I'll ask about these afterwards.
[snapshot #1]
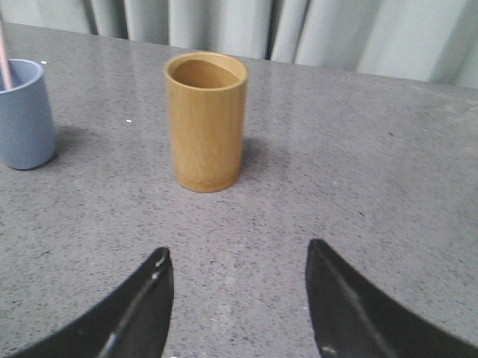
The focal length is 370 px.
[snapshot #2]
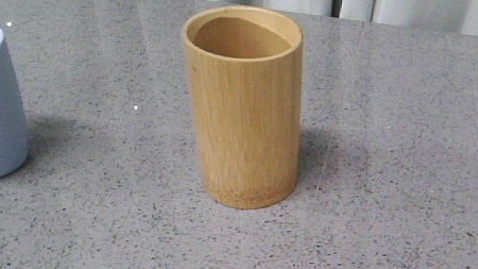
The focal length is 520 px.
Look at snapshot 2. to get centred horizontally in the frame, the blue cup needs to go right.
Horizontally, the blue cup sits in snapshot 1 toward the left.
